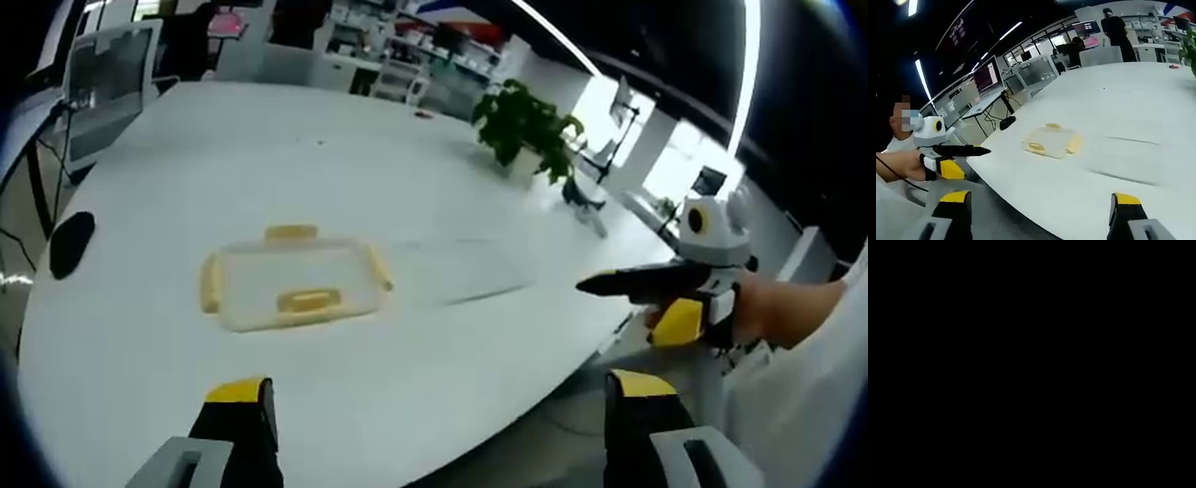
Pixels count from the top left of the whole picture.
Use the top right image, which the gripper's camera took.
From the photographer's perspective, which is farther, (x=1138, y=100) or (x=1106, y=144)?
(x=1138, y=100)

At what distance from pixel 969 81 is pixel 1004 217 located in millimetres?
5586

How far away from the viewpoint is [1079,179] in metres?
0.233

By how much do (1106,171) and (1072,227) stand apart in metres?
0.130

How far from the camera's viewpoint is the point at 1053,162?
308mm

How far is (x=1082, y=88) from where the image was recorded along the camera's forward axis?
61.7 centimetres

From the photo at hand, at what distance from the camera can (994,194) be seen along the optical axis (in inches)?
12.01

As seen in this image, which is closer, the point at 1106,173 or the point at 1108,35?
the point at 1106,173

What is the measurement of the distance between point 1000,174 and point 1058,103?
0.409 m

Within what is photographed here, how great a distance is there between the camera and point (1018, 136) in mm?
508

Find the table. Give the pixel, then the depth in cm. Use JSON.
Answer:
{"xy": [1134, 111], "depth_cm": 30.7}

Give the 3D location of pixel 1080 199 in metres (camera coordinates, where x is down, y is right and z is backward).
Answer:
(0.148, 0.084, -0.195)

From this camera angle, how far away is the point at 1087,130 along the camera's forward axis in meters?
0.351

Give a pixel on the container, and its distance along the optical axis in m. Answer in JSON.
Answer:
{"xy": [1052, 141], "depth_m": 0.376}

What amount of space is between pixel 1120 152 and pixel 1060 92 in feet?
1.778

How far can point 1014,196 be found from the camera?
0.266 meters

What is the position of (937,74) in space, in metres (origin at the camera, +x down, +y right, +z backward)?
(-1.729, -3.499, -3.328)

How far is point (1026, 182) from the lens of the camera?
29.2cm

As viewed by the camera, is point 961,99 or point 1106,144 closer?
point 1106,144
